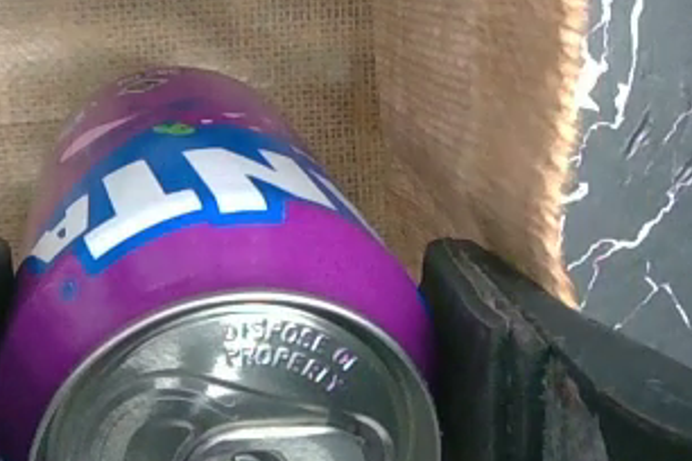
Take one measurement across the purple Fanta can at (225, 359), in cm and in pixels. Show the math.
Real size: about 5.6 cm
Edge pixels: (1, 359), (428, 359)
Apparent size = 428 - 1 = 427 px
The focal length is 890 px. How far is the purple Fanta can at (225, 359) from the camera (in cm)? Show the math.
Distance = focal length * real size / apparent size = 890 * 5.6 / 427 = 11.7 cm
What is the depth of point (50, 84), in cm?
25.9
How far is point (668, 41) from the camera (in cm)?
27.7
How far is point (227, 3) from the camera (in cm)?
25.8
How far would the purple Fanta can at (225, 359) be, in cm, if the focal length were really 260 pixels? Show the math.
Distance = focal length * real size / apparent size = 260 * 5.6 / 427 = 3.4 cm
